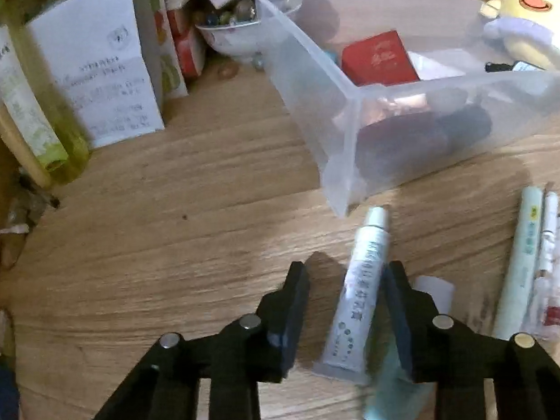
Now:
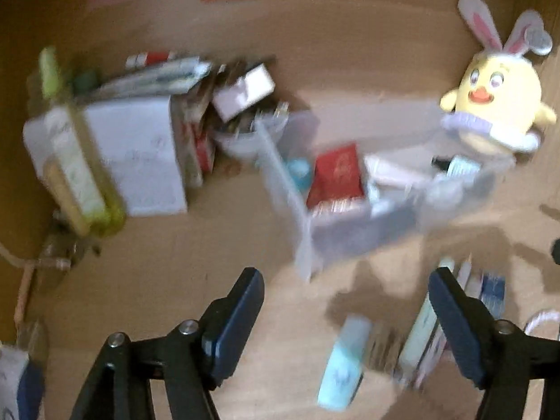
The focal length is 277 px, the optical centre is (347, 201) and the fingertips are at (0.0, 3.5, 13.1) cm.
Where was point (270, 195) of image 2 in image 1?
[280, 97]
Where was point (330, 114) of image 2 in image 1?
[356, 2]
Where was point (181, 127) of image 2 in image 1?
[153, 17]
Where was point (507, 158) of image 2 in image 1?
out of view
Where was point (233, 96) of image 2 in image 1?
out of view
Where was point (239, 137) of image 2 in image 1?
[236, 25]
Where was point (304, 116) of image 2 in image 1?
out of view
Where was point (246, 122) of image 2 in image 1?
[245, 8]
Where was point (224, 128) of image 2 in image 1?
[215, 19]
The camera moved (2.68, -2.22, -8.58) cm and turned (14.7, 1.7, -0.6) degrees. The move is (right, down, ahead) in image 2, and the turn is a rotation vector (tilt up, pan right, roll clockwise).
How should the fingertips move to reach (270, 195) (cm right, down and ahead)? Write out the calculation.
Match in image 1: (280, 97)
Lens distortion: too large to triangulate
Depth by eye ≈ 30.7 cm
Right of the camera ≈ -8.8 cm
Down from the camera ≈ -0.7 cm
From the fingertips = (right, down, depth) - fingertips = (-8.8, -0.7, 30.7) - (0.0, 3.5, 13.1) = (-8.8, -4.2, 17.6) cm
Would closing now pinch that exact spot? no
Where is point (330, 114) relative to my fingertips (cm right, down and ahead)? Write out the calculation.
Match in image 1: (356, 2)
Lens distortion: too large to triangulate
Depth by eye ≈ 31.4 cm
Right of the camera ≈ -1.9 cm
Down from the camera ≈ -10.3 cm
From the fingertips = (right, down, depth) - fingertips = (-1.9, -10.3, 31.4) - (0.0, 3.5, 13.1) = (-1.9, -13.8, 18.3) cm
Would closing now pinch that exact spot? no
